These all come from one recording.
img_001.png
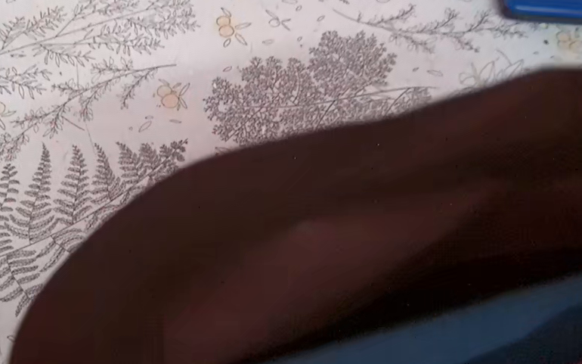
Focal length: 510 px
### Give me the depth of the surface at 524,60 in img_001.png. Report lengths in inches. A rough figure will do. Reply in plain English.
The surface at 524,60 in img_001.png has a depth from the camera of 14 inches.

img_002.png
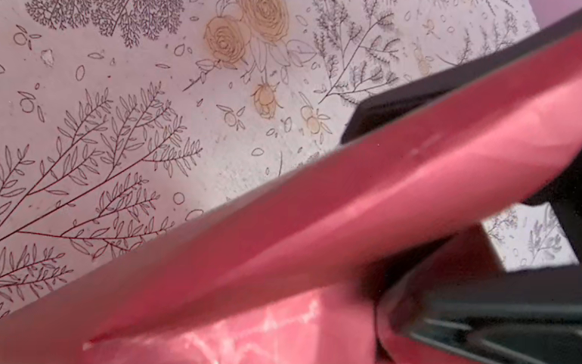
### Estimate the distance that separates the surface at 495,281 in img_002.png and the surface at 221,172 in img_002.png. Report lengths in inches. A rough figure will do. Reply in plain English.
The distance separating the surface at 495,281 in img_002.png and the surface at 221,172 in img_002.png is roughly 7 inches.

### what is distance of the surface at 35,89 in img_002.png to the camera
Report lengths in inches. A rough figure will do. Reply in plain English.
The camera's distance to the surface at 35,89 in img_002.png comes out to 8 inches.

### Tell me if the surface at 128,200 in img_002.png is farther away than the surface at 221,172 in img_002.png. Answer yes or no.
no

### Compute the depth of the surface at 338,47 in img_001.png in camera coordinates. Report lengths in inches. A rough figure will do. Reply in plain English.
Relative to the camera, the surface at 338,47 in img_001.png sits at a depth of 13 inches.

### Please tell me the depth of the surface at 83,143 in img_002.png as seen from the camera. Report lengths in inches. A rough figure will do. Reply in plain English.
The camera is separated from the surface at 83,143 in img_002.png by 8 inches.

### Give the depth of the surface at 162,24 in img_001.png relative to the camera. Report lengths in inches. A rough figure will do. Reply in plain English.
The camera sees the surface at 162,24 in img_001.png at a depth of 13 inches.

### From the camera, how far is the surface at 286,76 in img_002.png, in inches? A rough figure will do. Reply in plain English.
Looking through the camera, the surface at 286,76 in img_002.png is about 12 inches away.

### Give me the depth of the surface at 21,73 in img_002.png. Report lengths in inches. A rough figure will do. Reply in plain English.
The camera is separated from the surface at 21,73 in img_002.png by 8 inches.

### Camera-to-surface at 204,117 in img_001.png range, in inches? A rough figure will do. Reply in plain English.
The camera is separated from the surface at 204,117 in img_001.png by 12 inches.

